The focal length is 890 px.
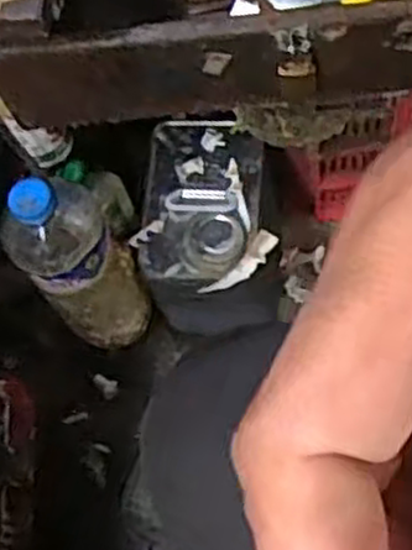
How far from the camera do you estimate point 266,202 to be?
3.271ft

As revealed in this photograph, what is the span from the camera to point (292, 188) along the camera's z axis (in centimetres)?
99.2

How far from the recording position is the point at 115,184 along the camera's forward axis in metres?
0.770

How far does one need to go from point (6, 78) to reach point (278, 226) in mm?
491

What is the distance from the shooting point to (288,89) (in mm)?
581

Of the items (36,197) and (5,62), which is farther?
(36,197)

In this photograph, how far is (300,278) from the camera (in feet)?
3.287

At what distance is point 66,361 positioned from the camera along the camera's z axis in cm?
99.5

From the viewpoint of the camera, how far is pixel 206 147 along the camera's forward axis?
829 millimetres

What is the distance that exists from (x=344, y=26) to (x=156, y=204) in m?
0.323

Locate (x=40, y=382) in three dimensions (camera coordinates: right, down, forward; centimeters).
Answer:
(-17.6, 11.1, 99.4)

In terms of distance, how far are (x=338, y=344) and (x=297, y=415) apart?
0.49 inches

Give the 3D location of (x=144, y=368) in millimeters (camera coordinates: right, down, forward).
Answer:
(-66, 99, 994)

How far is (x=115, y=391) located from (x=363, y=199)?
85.8 cm

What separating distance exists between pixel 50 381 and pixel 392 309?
88.4 cm

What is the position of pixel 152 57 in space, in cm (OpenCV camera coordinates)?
(-3.4, -13.7, 55.2)

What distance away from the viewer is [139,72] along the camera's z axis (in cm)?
56.5

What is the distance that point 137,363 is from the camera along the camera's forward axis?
99.6cm

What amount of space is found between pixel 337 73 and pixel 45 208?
0.229 m
